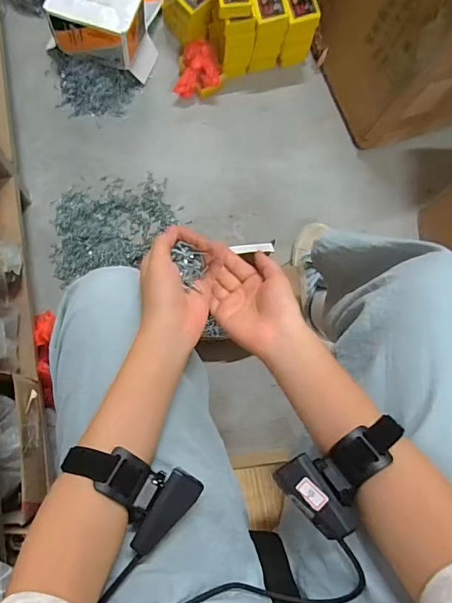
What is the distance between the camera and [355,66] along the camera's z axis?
96.4 cm

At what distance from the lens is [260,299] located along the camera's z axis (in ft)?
1.451

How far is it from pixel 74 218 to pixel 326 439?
29.88 inches

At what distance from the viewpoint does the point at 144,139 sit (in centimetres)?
100.2

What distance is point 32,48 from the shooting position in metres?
1.022

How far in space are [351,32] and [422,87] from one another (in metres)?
0.218

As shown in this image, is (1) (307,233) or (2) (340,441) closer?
(2) (340,441)

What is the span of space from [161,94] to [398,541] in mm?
986

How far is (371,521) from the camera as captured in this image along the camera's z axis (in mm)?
346

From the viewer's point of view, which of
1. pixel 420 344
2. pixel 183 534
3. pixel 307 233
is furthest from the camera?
pixel 307 233

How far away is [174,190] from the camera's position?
979 millimetres

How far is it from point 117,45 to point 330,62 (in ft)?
1.519

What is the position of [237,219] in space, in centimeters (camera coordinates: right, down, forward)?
(2.0, -17.3, 98.0)

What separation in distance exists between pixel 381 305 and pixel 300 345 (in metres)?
0.095

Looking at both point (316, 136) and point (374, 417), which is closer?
point (374, 417)

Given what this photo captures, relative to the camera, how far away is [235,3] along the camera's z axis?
877 millimetres

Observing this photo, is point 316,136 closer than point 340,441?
No

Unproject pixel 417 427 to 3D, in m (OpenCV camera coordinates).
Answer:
(0.163, 0.110, 0.386)

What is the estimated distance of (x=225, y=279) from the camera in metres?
0.483

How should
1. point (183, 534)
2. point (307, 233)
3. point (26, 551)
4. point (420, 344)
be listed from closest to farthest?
point (26, 551) < point (183, 534) < point (420, 344) < point (307, 233)

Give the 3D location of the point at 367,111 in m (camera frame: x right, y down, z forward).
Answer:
(0.278, -0.374, 0.955)

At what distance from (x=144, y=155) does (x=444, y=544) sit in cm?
90.6

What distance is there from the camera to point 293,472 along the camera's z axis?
1.183 ft
